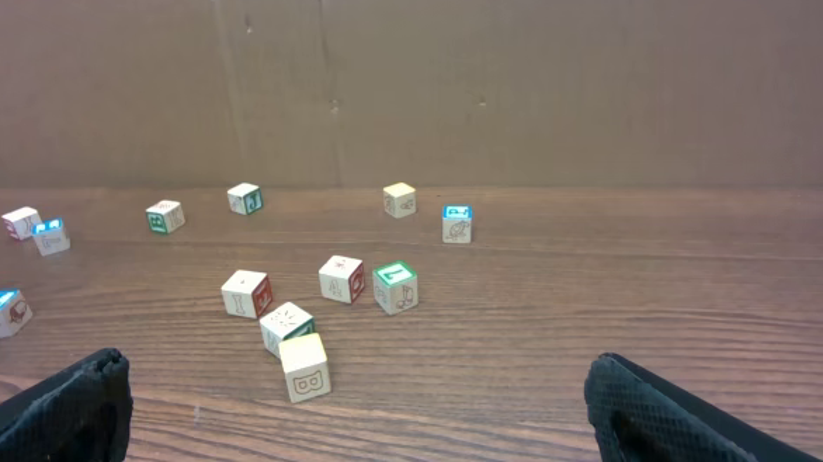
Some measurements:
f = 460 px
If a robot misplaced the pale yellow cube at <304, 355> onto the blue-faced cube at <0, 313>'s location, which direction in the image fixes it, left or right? Right.
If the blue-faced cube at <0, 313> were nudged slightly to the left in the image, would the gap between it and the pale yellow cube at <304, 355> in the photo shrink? No.
